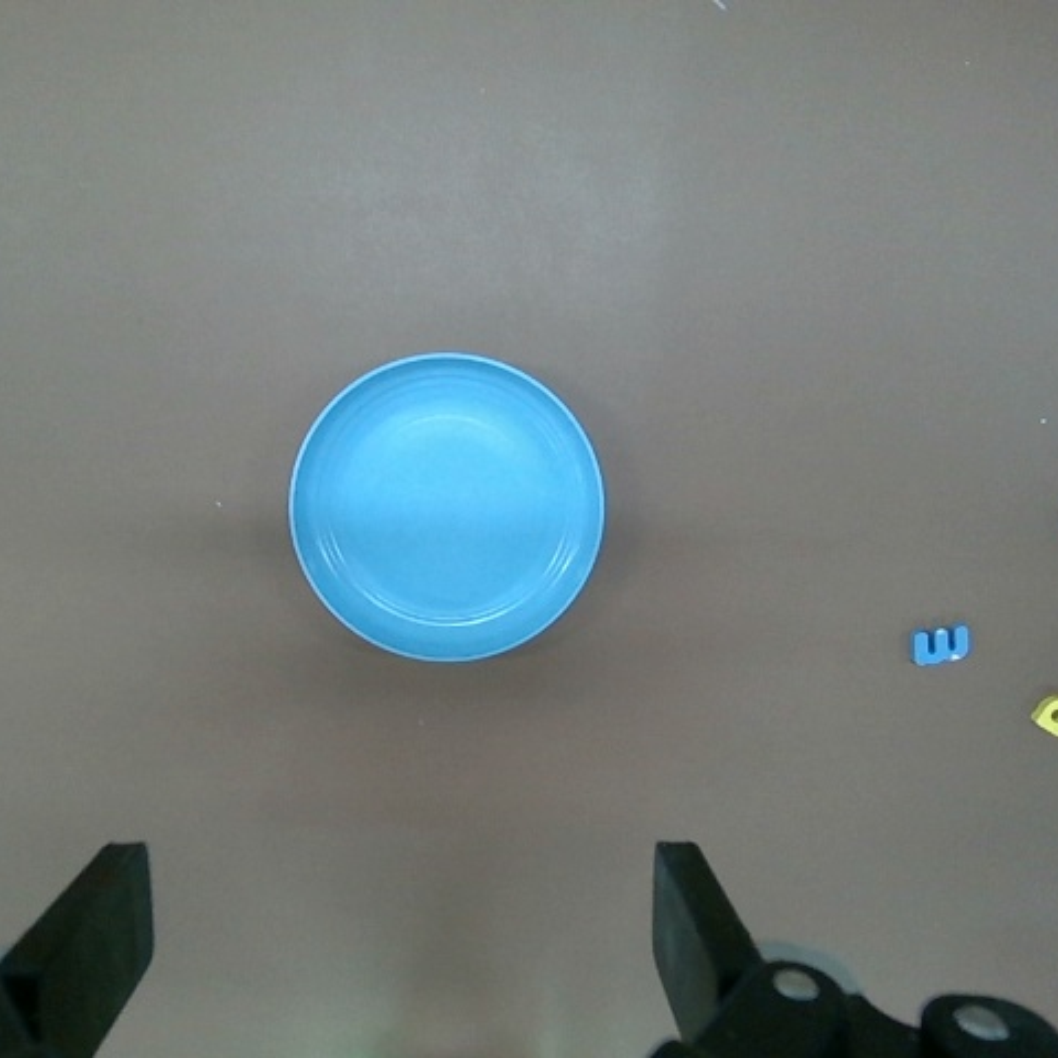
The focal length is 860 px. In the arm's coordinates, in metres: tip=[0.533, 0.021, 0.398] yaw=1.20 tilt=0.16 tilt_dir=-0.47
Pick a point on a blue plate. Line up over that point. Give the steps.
Blue plate: at (448, 505)
Going straight down, the gripper lands at: (452, 479)
Error right in the image ≈ -0.002 m
Error up in the image ≈ -0.017 m
Image right, in the arm's axes = (cos(yaw), sin(yaw)) = (cos(1.20), sin(1.20)) = (0.362, 0.932)
Image up, in the arm's axes = (-sin(yaw), cos(yaw)) = (-0.932, 0.362)
Move = error right × image right + error up × image up = -0.002 × (0.362, 0.932) + (-0.017) × (-0.932, 0.362) = (0.015, -0.008) m
Goal = tip + move = (0.533, 0.021) + (0.015, -0.008) = (0.548, 0.013) m
Distance to move = √(0.015² + (-0.008)²) = 0.017 m
Lined up before the move (within 0.02 m)? 0.017 < 0.02, so yes
